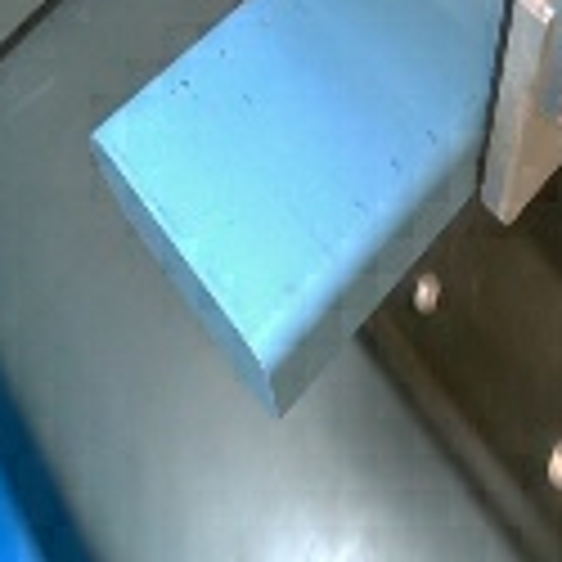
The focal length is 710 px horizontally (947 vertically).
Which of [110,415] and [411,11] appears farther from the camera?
[110,415]

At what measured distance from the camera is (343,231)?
126 millimetres

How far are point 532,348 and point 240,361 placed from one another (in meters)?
0.20

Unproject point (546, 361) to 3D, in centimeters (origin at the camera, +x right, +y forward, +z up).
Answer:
(11.1, 28.8, -2.6)

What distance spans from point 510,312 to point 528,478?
0.172ft

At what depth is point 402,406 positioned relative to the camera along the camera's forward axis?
30.3 cm

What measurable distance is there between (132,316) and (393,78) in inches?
8.82

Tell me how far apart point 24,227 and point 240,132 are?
254mm

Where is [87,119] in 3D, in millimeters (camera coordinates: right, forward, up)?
(-98, 369, 63)

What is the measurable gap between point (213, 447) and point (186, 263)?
0.20 metres

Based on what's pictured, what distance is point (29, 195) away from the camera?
365 millimetres

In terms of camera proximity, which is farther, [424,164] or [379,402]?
[379,402]

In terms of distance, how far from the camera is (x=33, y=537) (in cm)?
27.4

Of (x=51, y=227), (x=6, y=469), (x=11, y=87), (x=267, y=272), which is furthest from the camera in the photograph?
(x=11, y=87)

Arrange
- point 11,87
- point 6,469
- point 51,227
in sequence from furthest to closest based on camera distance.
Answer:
point 11,87 > point 51,227 > point 6,469

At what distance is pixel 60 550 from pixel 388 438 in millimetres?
134

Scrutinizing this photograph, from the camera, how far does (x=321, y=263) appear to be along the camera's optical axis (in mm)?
124

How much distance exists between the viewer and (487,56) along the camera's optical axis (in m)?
0.14

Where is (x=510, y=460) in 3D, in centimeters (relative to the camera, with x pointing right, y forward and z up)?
(9.3, 28.1, -5.5)

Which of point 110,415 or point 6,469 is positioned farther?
point 110,415

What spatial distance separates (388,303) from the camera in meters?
0.30

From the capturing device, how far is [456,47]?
13.8 cm

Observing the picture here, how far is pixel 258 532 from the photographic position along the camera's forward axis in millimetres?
303
